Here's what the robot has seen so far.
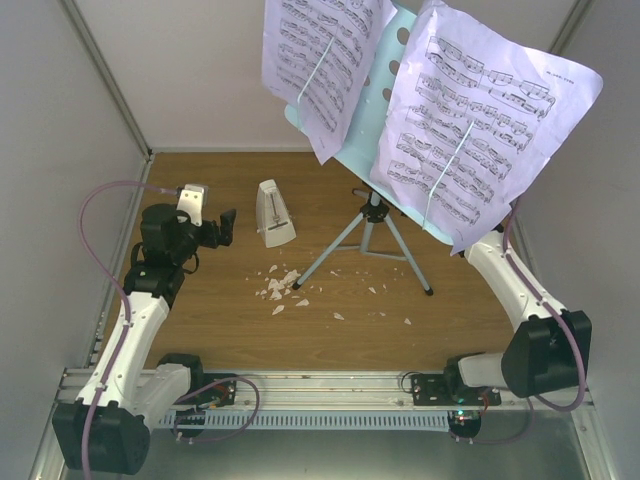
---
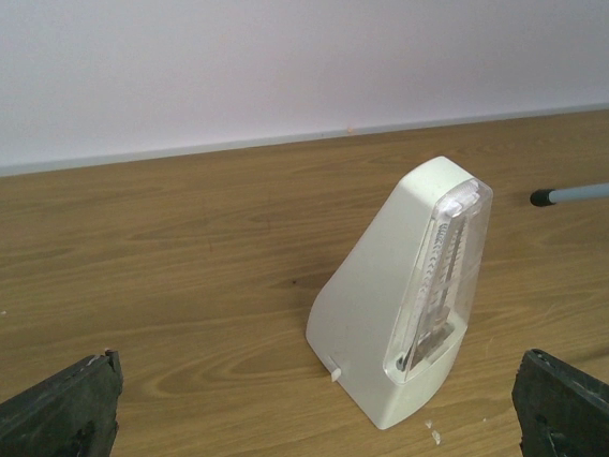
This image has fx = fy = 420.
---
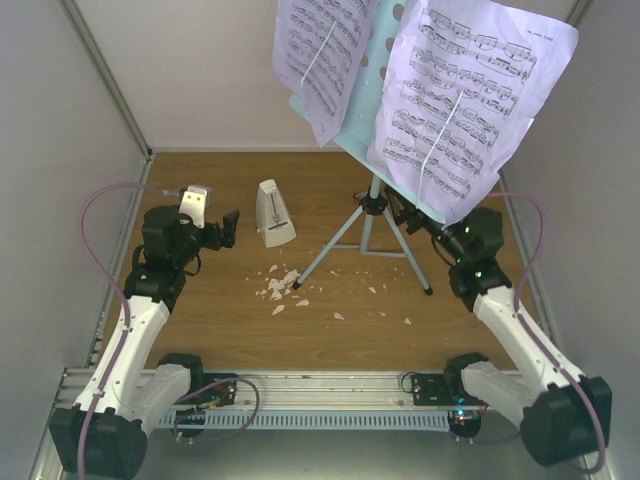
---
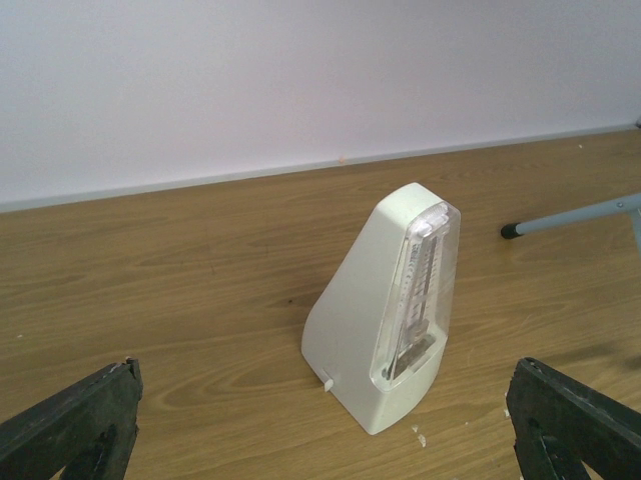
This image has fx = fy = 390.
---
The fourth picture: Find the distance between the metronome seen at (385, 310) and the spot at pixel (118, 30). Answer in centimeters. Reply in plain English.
The distance of the metronome seen at (385, 310) from the spot at pixel (118, 30) is about 39.9 centimetres.
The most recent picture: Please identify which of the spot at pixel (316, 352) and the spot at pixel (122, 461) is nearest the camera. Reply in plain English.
In the depth comparison of the spot at pixel (316, 352) and the spot at pixel (122, 461), the closer one is the spot at pixel (122, 461).
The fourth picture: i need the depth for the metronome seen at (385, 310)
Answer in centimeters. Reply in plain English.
The depth of the metronome seen at (385, 310) is 25.1 centimetres.
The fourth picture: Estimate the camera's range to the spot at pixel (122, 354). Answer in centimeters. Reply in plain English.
Measured from the camera, the spot at pixel (122, 354) is 36.1 centimetres away.
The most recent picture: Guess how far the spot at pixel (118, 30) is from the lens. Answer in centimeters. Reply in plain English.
The distance between the lens and the spot at pixel (118, 30) is 40.7 centimetres.
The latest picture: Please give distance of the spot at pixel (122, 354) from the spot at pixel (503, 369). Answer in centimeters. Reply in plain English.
The direct distance between the spot at pixel (122, 354) and the spot at pixel (503, 369) works out to 35.9 centimetres.
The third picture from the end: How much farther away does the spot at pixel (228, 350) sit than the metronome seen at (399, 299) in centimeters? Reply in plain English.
The camera's distance to the spot at pixel (228, 350) is greater than its distance to the metronome seen at (399, 299) by 11.1 centimetres.
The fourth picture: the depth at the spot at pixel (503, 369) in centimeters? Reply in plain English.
Along the camera's viewing axis, the spot at pixel (503, 369) is 37.4 centimetres out.
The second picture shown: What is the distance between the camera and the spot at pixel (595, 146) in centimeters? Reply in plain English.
The depth at the spot at pixel (595, 146) is 59.2 centimetres.
